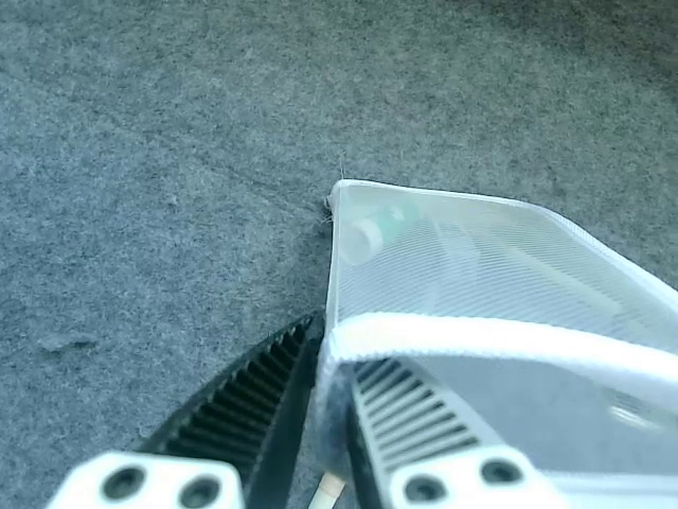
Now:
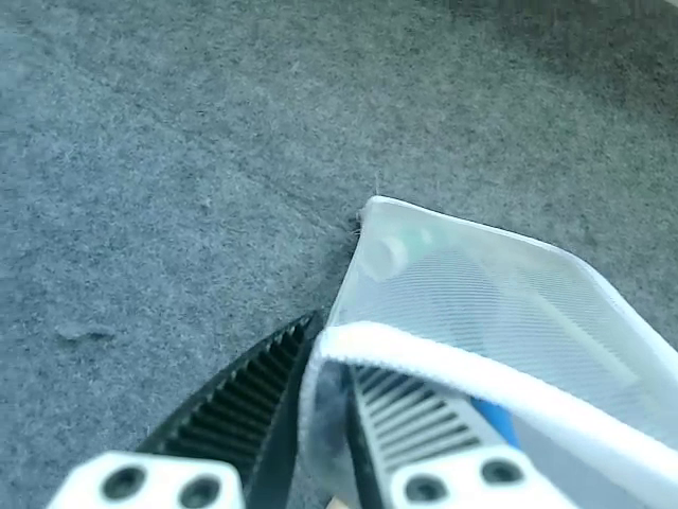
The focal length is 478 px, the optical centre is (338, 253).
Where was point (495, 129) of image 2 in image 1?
[454, 92]
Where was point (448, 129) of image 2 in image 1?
[407, 98]
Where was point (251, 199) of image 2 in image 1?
[217, 192]
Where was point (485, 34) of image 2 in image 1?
out of view
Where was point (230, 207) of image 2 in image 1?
[197, 202]
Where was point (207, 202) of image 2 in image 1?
[173, 199]
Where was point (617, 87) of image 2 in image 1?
[575, 34]
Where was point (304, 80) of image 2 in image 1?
[259, 65]
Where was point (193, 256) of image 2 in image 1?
[165, 254]
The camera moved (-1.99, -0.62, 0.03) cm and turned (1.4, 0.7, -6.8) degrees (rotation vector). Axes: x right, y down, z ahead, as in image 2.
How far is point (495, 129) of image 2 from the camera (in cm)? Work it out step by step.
Same point in image 1: (454, 92)
Lens distortion: small
With the camera's turn undone = (454, 92) rotated by (-1.4, -0.7, 6.8) degrees = (464, 120)
Parallax in x = 464 - 495 = -31 px
Pixels from centre = 464 - 338 = 126 px
Depth = (focal length * move right - pixels from centre * move ahead) / parallax = (478 * (-1.99) - 126 * 0.03) / (-31) = (-951.22 - 3.78) / (-31) = -955 / (-31) = 30.8 cm
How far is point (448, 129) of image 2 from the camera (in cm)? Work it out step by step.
Same point in image 1: (407, 98)
Lens distortion: small
With the camera's turn undone = (407, 98) rotated by (-1.4, -0.7, 6.8) degrees = (418, 120)
Parallax in x = 418 - 448 = -30 px
Pixels from centre = 418 - 338 = 80 px
Depth = (focal length * move right - pixels from centre * move ahead) / parallax = (478 * (-1.99) - 80 * 0.03) / (-30) = (-951.22 - 2.4) / (-30) = -953.62 / (-30) = 31.8 cm
